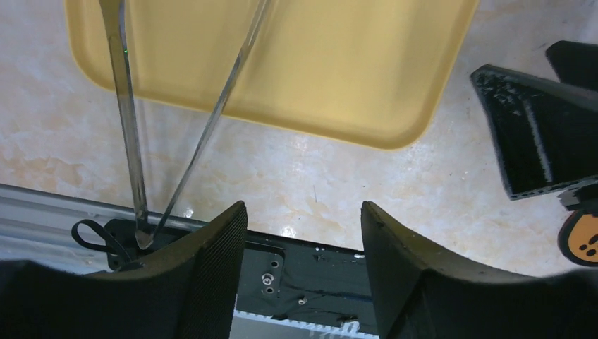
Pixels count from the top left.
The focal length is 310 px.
Question: Side of the orange coaster located at (578, 234) with respect to the end effector: left or right?
Answer: Right, as far as I can tell.

Question: Side of the yellow tray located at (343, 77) with respect to the end effector: left or right?
Answer: Right, as far as I can tell.

Question: how far ahead of the gripper tips is the orange coaster located at (578, 234) along its axis
(in mm)
Answer: Roughly 68 mm.

